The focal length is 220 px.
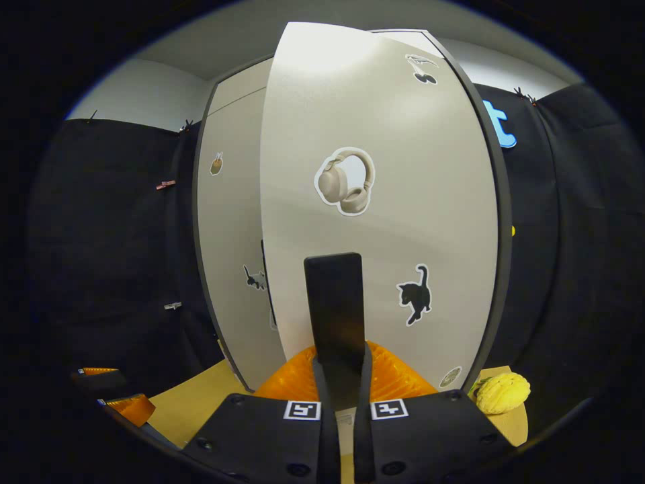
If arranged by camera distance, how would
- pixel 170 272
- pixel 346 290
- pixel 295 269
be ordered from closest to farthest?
pixel 346 290 < pixel 295 269 < pixel 170 272

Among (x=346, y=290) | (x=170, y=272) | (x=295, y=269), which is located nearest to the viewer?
(x=346, y=290)

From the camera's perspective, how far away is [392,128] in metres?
0.116

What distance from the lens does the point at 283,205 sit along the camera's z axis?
11.9 centimetres

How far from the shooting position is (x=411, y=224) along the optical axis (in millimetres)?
123

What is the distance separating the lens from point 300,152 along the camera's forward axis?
0.385 ft

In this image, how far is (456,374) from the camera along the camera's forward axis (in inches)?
5.63

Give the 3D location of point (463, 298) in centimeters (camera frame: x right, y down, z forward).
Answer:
(10.3, 4.8, 12.9)

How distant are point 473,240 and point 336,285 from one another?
0.104m

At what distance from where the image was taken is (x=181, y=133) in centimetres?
79.3

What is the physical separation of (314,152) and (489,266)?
156 mm

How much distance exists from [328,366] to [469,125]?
0.215m

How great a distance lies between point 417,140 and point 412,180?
0.034 m

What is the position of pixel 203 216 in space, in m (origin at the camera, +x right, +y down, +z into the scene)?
(-0.147, -0.036, 0.234)

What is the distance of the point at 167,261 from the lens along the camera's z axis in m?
0.800

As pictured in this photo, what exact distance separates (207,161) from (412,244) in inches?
9.86

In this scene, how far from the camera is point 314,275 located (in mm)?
98

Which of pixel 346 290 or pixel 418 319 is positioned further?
pixel 418 319

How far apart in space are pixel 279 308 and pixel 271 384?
0.053 m

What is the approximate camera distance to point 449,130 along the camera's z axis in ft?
0.374

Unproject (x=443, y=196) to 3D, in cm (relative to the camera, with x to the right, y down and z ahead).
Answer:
(7.7, -3.4, 12.0)

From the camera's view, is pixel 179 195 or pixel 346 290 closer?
pixel 346 290

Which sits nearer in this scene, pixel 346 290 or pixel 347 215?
pixel 346 290
